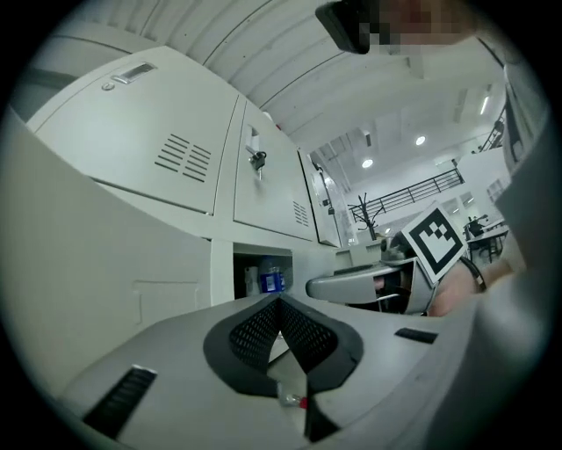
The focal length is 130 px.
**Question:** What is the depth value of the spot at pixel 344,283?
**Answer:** approx. 128 millimeters

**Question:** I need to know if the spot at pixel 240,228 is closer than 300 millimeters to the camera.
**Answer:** yep

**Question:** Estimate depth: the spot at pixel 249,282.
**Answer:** approx. 432 millimeters

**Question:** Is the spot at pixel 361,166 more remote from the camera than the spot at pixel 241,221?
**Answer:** yep

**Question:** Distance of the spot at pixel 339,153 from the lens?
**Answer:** approx. 3983 millimeters

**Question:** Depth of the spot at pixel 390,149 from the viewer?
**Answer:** approx. 3612 millimeters

